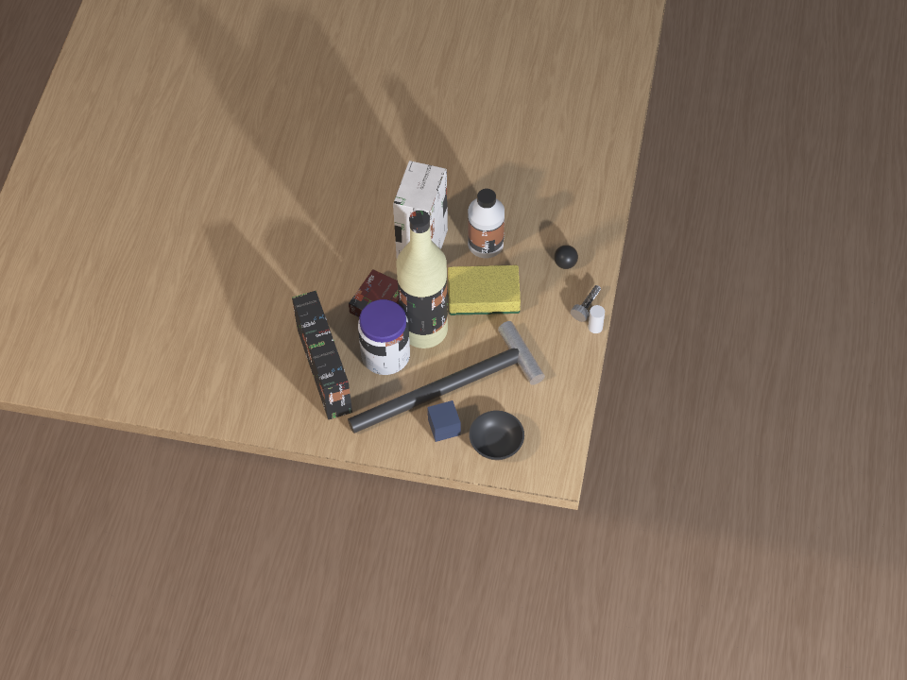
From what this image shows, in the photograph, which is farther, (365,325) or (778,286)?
(778,286)

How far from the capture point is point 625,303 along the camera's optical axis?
11.841 ft

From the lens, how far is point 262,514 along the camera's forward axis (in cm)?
334.5

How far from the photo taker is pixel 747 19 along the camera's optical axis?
404.9 cm

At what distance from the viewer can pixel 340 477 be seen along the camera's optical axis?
338.8 cm

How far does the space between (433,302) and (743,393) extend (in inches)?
47.44

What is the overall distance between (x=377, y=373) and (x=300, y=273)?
0.236 m

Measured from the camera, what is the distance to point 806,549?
3.295 metres

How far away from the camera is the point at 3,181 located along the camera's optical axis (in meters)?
3.799

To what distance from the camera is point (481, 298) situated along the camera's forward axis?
260.5 cm

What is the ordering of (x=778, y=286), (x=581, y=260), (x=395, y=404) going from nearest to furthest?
(x=395, y=404), (x=581, y=260), (x=778, y=286)

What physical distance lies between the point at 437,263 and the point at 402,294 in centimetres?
9.2

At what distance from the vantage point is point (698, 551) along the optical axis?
329.5 centimetres

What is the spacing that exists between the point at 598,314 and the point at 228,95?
0.799 m

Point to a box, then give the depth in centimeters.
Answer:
(422, 195), 254.4 centimeters

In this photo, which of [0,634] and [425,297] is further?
[0,634]

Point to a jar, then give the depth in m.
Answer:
(384, 337), 2.477 m

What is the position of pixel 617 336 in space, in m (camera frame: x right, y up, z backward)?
(0.360, 0.007, -3.564)

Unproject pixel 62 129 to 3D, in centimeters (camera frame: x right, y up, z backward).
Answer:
(-68.2, 36.7, -283.5)
